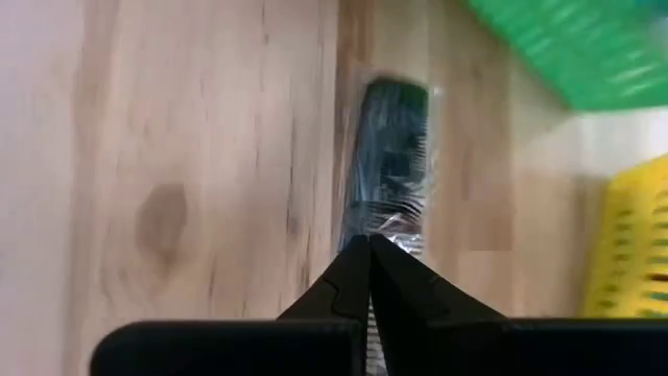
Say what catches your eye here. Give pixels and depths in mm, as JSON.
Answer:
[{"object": "wrapped comb", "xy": [386, 157], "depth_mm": 137}]

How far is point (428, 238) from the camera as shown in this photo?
14.5cm

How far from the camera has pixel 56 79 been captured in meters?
0.12

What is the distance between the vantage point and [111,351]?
0.04 metres

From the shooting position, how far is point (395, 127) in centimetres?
13.9

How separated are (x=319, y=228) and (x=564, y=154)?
0.12 metres

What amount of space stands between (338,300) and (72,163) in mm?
115

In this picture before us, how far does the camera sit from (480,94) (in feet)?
0.52

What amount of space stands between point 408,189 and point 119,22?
12.9 cm

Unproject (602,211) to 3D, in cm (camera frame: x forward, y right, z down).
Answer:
(16.4, 12.7, 1.0)

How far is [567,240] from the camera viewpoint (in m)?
0.16

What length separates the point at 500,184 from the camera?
0.15 metres

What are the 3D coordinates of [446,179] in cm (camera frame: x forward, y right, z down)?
(14.9, 4.6, -0.5)

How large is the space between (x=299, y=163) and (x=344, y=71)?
45 millimetres

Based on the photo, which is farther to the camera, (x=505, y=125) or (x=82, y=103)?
(x=505, y=125)

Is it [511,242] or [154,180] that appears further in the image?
[511,242]

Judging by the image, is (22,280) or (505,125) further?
(505,125)

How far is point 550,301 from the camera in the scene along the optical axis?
15.3 cm
